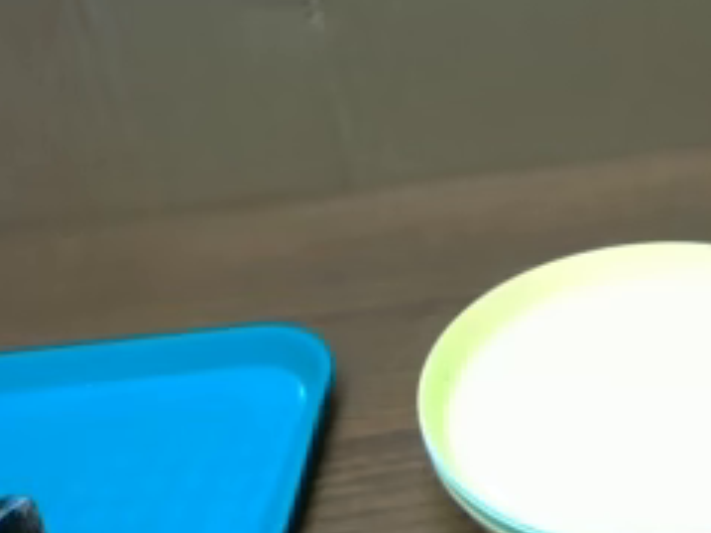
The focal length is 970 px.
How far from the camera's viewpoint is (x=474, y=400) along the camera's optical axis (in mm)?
389

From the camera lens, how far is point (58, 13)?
650mm

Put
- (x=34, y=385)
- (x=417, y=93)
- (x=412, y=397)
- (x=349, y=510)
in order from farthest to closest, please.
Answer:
(x=417, y=93) → (x=34, y=385) → (x=412, y=397) → (x=349, y=510)

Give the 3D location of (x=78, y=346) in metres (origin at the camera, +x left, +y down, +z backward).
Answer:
(0.135, 0.039, -0.513)

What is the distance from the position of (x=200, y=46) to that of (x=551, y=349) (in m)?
0.341

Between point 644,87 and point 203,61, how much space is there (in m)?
0.286

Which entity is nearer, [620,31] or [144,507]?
[144,507]

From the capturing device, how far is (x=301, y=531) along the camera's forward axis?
1.243ft

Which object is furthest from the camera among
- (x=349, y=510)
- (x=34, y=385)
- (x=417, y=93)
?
(x=417, y=93)

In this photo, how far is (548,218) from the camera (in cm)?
55.7

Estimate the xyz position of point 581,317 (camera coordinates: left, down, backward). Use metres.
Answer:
(-0.102, 0.023, -0.424)

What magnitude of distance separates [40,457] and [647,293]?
0.281m

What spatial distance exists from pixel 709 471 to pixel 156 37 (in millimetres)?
456

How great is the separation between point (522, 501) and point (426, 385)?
0.198 ft

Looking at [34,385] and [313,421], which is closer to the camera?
[313,421]

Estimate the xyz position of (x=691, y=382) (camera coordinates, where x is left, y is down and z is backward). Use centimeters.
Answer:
(-13.6, 4.7, -37.7)

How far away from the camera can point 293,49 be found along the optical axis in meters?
0.626

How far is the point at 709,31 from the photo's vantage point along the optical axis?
560 millimetres

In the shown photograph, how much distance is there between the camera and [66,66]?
667 mm

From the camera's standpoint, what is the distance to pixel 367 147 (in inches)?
25.54

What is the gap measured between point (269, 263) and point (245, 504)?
8.35 inches

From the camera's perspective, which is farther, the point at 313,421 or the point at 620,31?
the point at 620,31

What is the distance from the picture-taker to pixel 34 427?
486 millimetres
